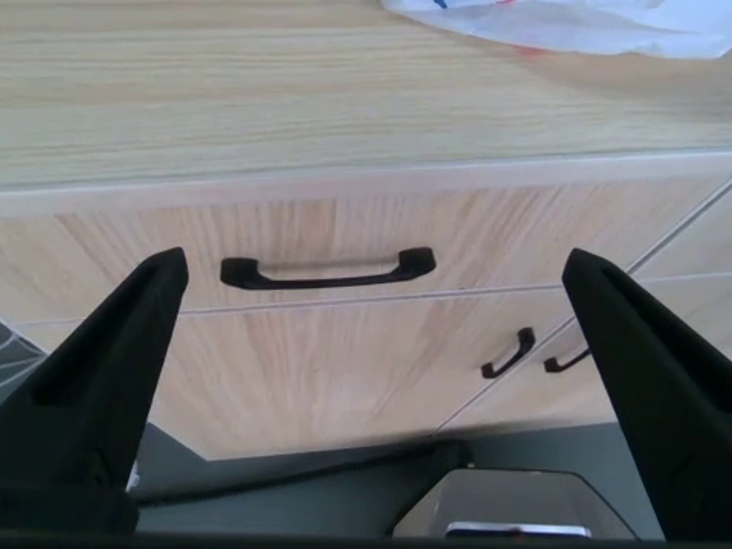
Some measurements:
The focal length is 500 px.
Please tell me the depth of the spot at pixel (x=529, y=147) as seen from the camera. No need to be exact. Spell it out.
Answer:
twenty-five centimetres
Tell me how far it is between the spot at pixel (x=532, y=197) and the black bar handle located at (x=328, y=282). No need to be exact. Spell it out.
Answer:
twelve centimetres
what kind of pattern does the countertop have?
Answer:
it has a light wood grain pattern with fine streaks running across it.
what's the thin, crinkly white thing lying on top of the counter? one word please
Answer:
bag
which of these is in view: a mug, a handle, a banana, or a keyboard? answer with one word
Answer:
handle
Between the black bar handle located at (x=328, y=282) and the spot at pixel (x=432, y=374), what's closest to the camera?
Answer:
the black bar handle located at (x=328, y=282)
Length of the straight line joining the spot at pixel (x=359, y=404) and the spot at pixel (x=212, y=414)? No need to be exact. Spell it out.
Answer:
nineteen centimetres
